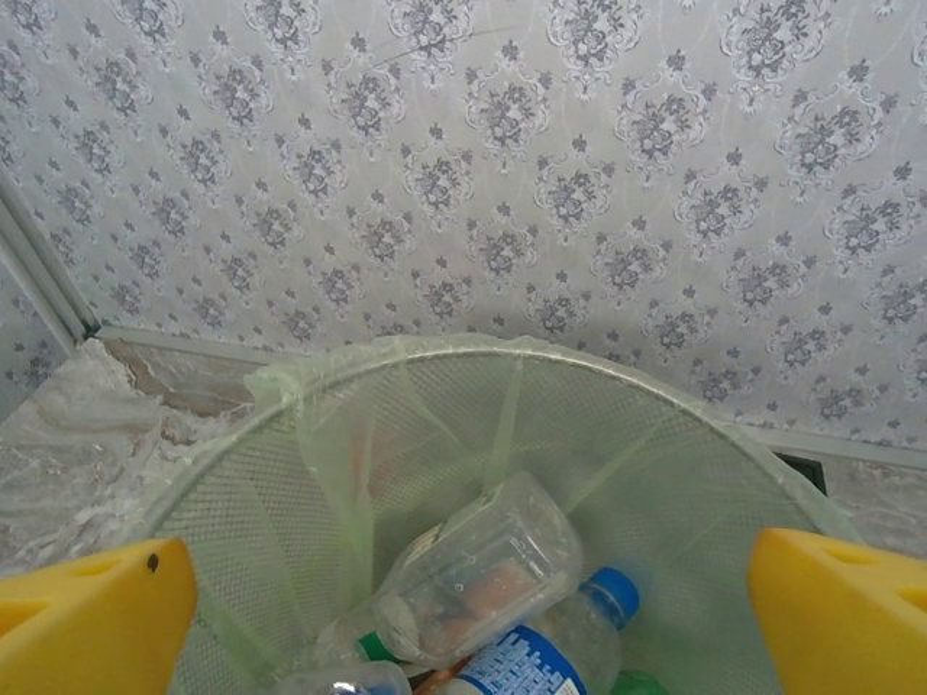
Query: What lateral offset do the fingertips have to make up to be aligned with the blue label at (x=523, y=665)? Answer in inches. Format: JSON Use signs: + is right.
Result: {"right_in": 1.1}
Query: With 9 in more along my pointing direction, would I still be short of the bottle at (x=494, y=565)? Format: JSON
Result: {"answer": false}
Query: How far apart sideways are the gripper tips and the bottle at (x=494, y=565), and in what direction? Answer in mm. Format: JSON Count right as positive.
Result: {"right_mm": 13}
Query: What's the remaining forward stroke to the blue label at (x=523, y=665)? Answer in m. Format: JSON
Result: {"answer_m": 0.109}
